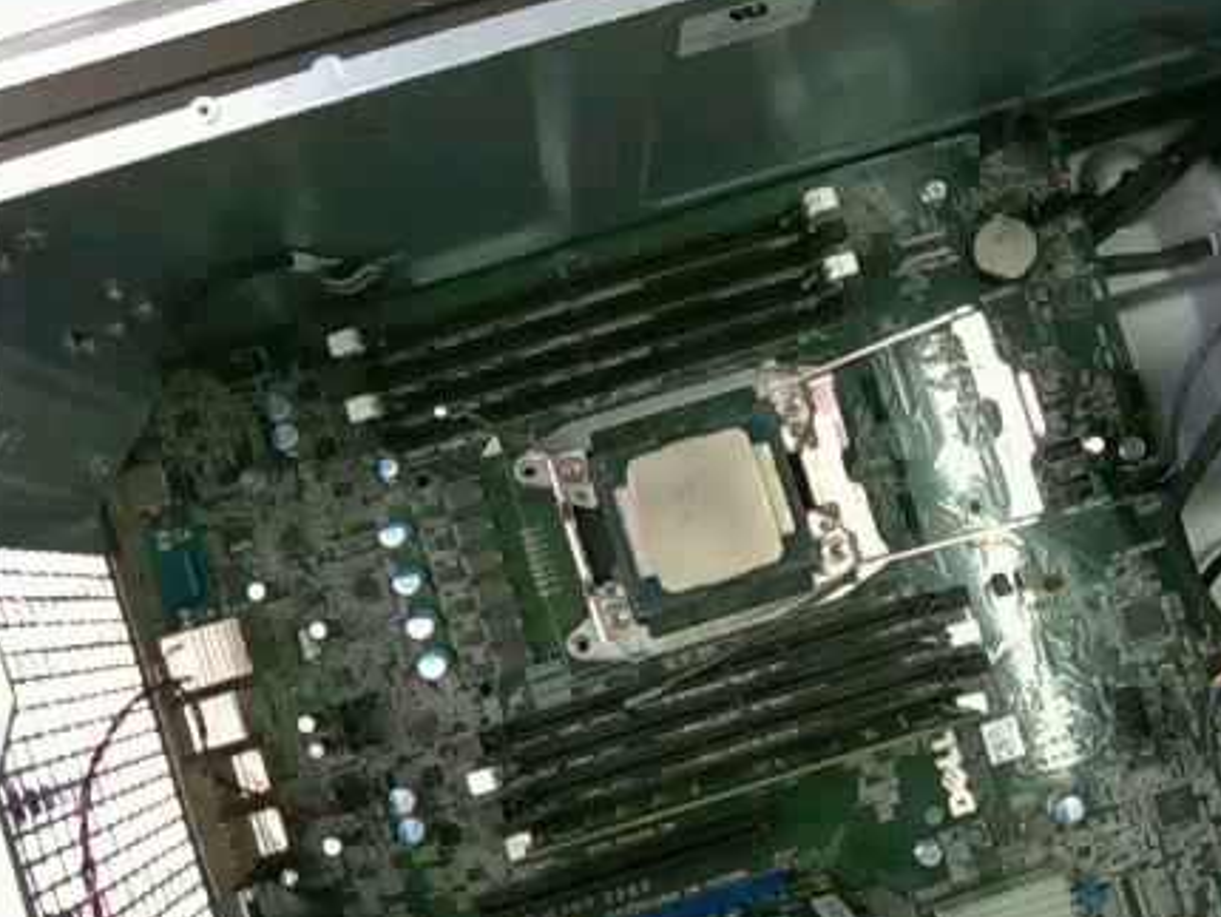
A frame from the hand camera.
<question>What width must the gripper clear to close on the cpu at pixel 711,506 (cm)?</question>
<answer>It's about 4.7 centimeters across.</answer>
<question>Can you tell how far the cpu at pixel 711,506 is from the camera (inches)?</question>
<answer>Its depth is about 14.0 inches.</answer>
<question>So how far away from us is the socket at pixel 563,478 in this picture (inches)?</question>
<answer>Around 14.1 inches.</answer>
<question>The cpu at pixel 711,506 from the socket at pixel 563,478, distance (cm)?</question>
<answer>Just about 4.7 centimeters.</answer>
